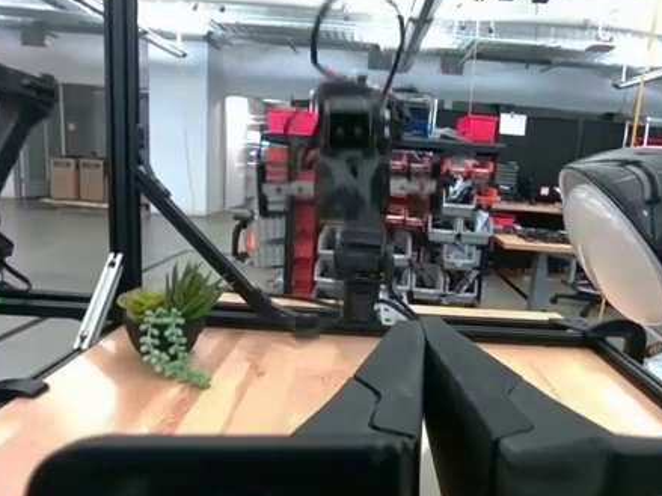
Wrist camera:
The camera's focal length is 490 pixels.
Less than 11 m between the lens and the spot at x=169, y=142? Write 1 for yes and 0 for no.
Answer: 1
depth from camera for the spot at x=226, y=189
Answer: 5.21 m
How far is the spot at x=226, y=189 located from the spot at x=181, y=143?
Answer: 0.64 m
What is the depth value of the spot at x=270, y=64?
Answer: 5.06 m
